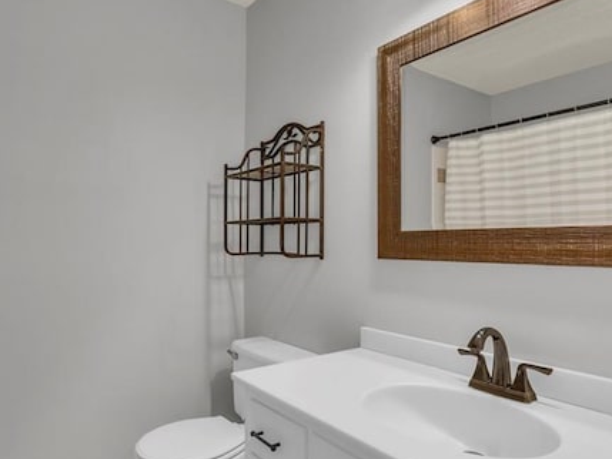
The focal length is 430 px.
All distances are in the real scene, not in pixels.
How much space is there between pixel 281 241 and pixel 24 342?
1083 mm

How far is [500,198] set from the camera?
119 cm

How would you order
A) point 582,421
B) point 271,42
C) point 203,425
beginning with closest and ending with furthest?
point 582,421 → point 203,425 → point 271,42

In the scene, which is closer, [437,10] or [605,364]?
[605,364]

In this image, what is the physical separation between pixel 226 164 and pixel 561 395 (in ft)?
5.49

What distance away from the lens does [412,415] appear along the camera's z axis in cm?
111

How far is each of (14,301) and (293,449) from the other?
1276 mm

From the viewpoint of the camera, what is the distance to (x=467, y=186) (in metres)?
1.26

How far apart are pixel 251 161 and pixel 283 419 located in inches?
56.4

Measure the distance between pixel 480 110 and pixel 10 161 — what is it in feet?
5.44

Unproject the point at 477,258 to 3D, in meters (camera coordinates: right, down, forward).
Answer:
(0.47, 0.08, 1.22)

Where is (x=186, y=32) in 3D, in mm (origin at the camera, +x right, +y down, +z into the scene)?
(-577, -941, 2050)

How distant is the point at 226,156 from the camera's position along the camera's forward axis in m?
2.16

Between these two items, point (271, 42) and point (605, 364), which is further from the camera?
point (271, 42)

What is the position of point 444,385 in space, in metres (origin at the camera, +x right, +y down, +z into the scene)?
(0.36, 0.41, 1.13)

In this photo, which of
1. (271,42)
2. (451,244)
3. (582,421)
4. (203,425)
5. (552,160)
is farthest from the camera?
(271,42)

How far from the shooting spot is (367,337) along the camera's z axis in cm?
149

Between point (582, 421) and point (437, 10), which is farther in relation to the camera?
point (437, 10)

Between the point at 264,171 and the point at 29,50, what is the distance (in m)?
1.04

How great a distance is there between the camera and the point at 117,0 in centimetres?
186

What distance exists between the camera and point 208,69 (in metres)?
2.12

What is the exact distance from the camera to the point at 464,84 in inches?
50.9

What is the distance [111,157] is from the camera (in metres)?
1.81
